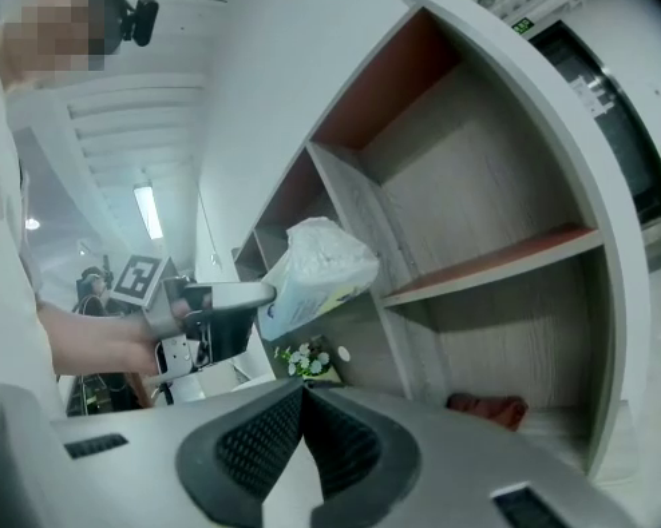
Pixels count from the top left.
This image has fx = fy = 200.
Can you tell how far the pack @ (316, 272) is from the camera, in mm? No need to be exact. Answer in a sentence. It's about 166 mm away.
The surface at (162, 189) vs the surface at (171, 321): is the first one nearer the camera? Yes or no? no
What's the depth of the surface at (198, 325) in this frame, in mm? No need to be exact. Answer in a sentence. I'd say 208 mm.
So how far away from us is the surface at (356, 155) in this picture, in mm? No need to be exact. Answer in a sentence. It's 376 mm away.
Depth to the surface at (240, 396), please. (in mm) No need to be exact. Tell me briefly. Around 74 mm.
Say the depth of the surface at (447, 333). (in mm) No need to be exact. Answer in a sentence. It's 337 mm away.
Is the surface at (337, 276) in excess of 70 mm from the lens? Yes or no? yes
